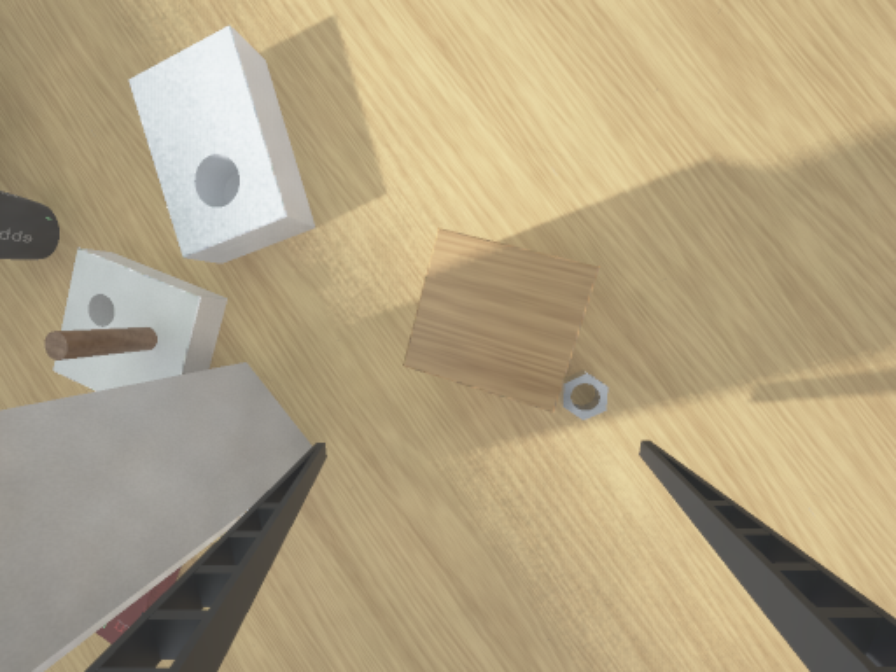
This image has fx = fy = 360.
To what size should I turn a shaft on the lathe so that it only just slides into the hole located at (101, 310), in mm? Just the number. 16
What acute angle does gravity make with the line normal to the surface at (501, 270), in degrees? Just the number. 0
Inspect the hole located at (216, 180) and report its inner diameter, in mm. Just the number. 21
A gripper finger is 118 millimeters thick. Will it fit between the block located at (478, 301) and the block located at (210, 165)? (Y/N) N
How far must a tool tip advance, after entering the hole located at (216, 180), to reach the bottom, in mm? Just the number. 16
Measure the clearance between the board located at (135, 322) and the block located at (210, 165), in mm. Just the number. 15
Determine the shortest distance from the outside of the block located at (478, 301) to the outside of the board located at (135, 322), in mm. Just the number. 107
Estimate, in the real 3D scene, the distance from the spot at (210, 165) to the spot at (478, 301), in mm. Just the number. 136
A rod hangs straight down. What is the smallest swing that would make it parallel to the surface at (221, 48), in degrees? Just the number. 90
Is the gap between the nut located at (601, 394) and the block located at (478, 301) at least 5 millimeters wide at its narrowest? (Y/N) Y
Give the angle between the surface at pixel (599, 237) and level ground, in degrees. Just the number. 0
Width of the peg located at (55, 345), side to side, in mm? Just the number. 11
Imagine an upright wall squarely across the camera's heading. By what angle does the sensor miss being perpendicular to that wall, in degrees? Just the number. 11
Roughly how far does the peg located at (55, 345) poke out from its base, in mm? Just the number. 34
